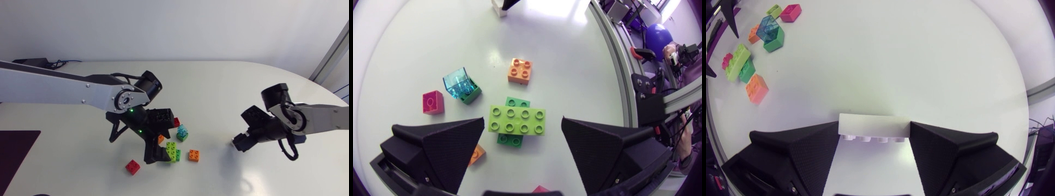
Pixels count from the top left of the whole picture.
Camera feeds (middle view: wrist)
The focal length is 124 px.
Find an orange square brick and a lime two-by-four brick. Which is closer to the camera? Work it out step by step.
Orange square brick: at (519, 71), depth ~ 17.6 cm
Lime two-by-four brick: at (516, 120), depth ~ 13.2 cm
Comparison: 13.2 < 17.6
Answer: lime two-by-four brick
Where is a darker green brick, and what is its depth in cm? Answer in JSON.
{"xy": [514, 140], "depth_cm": 14.6}
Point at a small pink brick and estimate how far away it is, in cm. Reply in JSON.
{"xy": [433, 101], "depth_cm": 15.2}
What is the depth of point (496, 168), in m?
0.147
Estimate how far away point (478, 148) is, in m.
0.143
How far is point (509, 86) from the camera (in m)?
0.188
